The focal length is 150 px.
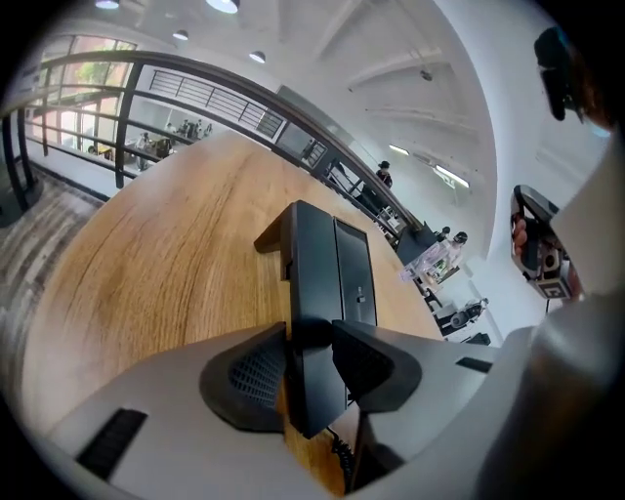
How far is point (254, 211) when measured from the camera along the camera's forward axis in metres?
0.235

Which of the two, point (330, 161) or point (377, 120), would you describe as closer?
point (330, 161)

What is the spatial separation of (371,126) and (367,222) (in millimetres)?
5901

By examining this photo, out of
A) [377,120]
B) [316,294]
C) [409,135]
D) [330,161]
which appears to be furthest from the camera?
[377,120]

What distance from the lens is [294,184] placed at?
452 mm

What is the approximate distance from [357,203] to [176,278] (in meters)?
1.094

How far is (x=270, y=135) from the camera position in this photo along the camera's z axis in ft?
15.436

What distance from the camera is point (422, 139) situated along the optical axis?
10.096ft

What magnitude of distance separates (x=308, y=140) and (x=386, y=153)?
309.7 centimetres

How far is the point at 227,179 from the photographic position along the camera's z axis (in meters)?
0.243

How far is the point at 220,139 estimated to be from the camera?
13.61 inches

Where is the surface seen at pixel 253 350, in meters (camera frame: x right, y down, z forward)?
(-0.028, 0.051, 0.064)

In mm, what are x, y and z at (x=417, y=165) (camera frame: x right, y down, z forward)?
(3836, -3026, 4122)

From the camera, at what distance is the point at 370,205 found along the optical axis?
2.101m

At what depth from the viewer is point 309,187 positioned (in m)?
0.527

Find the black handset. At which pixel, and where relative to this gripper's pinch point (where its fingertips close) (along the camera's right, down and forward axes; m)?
[312,312], offset (-0.006, -0.009, -0.011)

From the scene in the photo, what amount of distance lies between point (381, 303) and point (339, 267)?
0.258 metres

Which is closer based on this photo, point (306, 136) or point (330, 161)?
point (330, 161)
